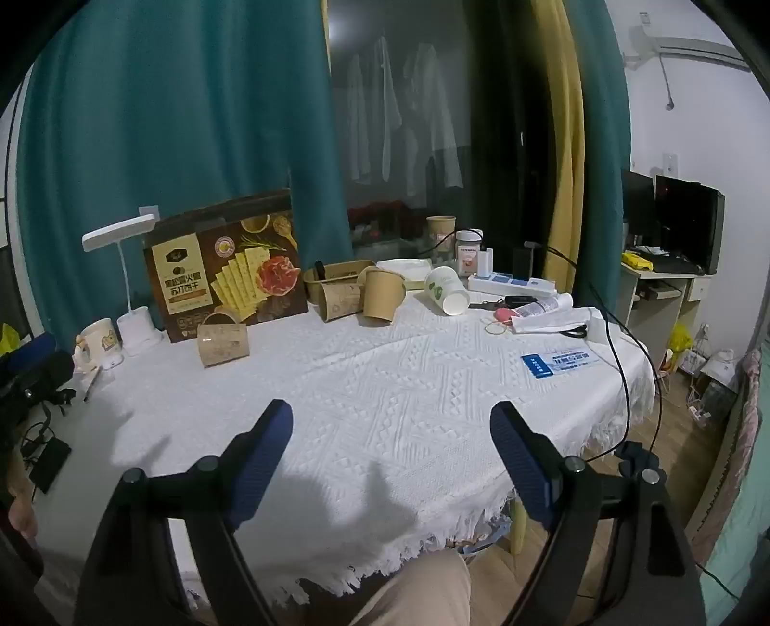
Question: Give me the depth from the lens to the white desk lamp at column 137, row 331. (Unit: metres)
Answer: around 0.495 metres

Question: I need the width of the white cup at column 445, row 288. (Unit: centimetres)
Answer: around 6.1 centimetres

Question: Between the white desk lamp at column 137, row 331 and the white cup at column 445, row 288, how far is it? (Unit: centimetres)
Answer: around 68.4 centimetres

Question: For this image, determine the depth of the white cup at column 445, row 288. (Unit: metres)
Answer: around 0.521 metres

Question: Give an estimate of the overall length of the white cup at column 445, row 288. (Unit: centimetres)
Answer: around 10.0 centimetres

